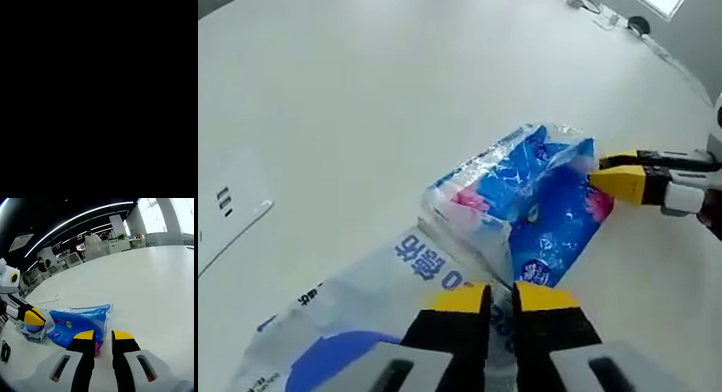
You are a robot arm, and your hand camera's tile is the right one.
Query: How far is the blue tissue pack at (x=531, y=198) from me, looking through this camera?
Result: 15.3 cm
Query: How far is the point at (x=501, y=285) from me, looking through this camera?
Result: 13.5 cm
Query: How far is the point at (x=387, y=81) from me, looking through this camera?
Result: 23.0 cm
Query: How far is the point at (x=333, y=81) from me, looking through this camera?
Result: 21.6 cm
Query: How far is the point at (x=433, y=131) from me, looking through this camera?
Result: 21.0 cm
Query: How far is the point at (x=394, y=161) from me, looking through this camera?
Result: 18.8 cm
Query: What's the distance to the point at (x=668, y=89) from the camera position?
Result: 47.9 cm
